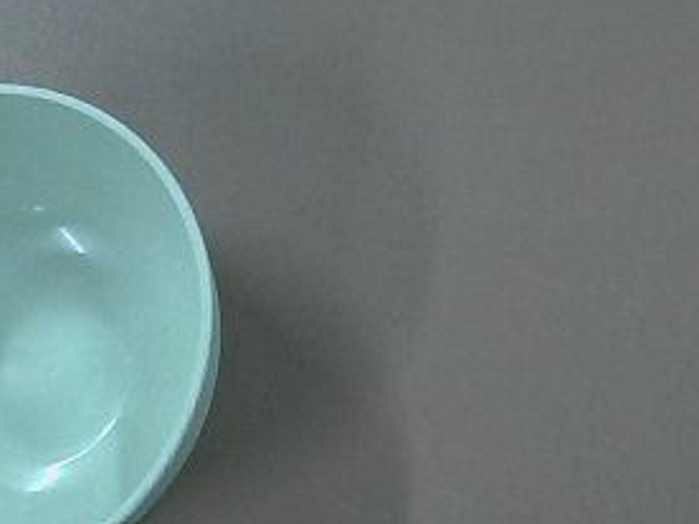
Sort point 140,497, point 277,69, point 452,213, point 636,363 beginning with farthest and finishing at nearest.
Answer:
point 277,69 > point 452,213 > point 636,363 > point 140,497

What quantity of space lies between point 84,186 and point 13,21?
0.092 meters

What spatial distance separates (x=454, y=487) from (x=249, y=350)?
0.237 ft

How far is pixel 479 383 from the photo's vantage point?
1.076 feet

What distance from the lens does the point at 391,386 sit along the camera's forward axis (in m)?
0.332

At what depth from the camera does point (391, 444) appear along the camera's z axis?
32.7cm

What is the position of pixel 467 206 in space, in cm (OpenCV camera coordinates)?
(3.4, -1.6, 34.5)

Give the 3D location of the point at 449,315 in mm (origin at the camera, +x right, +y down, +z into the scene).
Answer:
(28, 15, 336)

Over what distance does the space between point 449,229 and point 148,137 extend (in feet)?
0.328

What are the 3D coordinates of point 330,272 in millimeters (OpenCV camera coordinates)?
(-6, 3, 346)

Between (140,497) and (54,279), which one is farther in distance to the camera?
(54,279)

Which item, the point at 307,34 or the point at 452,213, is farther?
the point at 307,34

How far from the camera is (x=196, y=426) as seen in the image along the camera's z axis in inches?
11.60

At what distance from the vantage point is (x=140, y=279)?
336mm

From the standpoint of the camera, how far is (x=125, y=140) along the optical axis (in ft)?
1.002

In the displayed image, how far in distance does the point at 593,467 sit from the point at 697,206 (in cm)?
7.9

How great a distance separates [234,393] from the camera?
34.0 cm

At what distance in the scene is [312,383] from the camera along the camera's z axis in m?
0.337

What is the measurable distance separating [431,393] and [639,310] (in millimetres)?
61

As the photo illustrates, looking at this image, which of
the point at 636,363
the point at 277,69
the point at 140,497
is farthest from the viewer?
the point at 277,69

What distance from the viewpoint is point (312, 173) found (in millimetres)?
357

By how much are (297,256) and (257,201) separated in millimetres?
22

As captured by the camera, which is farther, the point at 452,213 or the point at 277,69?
the point at 277,69
